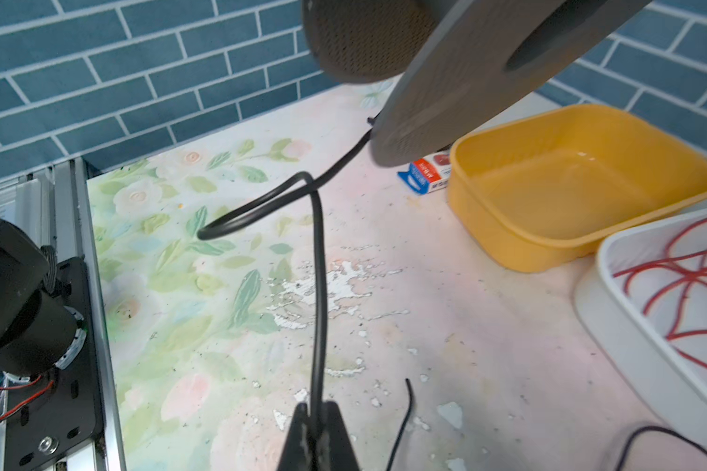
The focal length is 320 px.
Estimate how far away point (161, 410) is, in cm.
27.8
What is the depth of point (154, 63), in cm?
47.1
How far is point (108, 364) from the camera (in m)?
0.306
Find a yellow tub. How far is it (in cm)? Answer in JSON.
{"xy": [566, 176], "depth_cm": 41.3}
